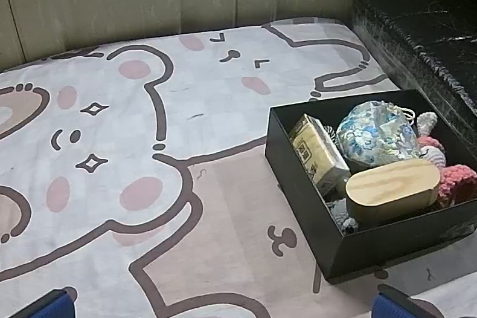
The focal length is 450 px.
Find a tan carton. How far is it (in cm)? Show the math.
Pixel: (319, 152)
Opposite edges: (303, 166), (336, 146)
Span in the image = √((336 − 303)² + (166 − 146)²) = 39 px
Real span ≈ 3.9 cm
Depth = focal length × real span / span in the image = 450 × 3.9 / 39 = 45.0 cm
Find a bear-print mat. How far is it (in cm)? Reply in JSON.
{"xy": [104, 184], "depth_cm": 49.4}
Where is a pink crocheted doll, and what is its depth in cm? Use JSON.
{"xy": [457, 181], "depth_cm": 41.6}
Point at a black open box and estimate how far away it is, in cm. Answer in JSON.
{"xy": [396, 238], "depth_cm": 39.9}
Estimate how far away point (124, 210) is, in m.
0.471
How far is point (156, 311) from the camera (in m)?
0.396
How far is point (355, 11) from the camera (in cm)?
70.4
